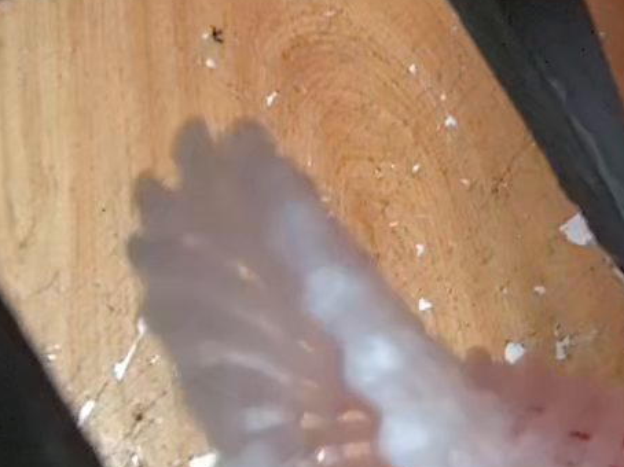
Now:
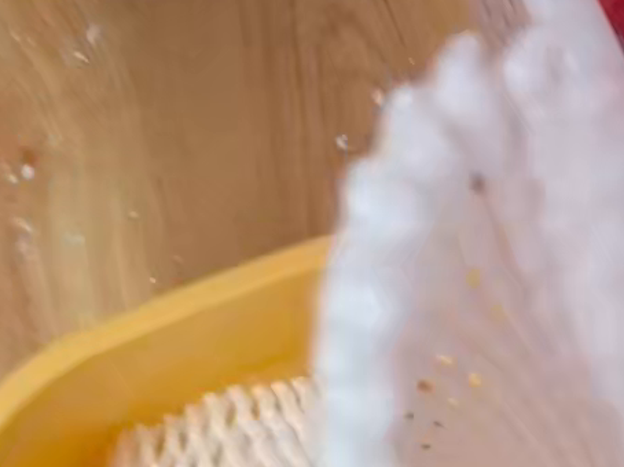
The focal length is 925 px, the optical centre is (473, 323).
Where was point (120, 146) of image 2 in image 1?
out of view
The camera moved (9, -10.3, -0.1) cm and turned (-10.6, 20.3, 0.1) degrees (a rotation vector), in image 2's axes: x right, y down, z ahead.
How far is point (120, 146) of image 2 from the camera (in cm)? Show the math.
Match in image 1: out of view, so can't triangulate
Depth: about 25.7 cm
